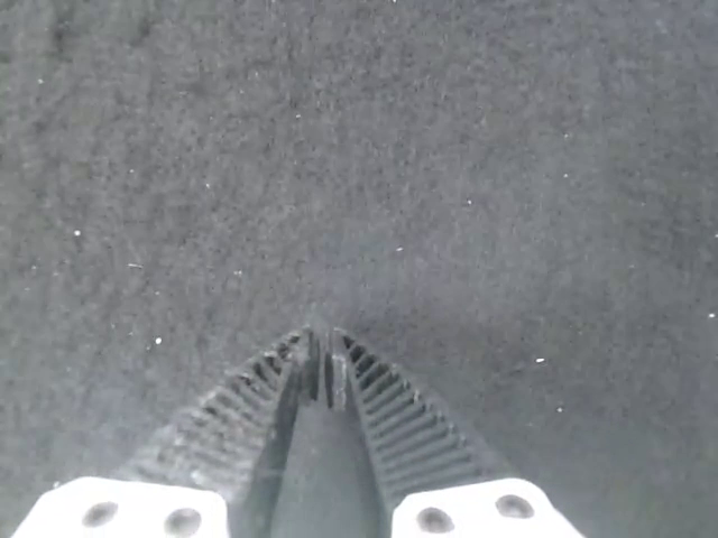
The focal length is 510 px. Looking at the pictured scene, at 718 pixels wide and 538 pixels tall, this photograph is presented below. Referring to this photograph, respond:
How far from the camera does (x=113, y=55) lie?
0.467ft

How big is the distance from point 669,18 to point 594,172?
2.09 inches

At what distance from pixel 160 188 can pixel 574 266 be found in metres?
0.117

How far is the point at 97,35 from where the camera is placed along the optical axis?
5.61 inches

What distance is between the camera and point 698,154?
15.6 cm

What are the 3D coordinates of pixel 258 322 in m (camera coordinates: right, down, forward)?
(-0.026, 0.016, 0.142)

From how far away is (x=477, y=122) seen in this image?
0.143 m

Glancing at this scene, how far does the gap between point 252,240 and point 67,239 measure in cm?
5.0

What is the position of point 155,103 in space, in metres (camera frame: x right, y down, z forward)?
(-0.054, -0.045, 0.142)

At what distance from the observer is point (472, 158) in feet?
0.471

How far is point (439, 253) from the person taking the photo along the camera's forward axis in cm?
14.3

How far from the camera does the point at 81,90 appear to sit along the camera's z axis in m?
0.142

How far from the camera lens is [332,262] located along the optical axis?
0.468ft

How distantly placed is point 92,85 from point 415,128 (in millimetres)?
90

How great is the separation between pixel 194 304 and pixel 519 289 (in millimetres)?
90

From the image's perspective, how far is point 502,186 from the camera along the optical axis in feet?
0.470

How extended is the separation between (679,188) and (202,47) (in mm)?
146

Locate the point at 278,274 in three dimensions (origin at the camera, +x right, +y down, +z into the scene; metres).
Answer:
(-0.020, 0.003, 0.143)
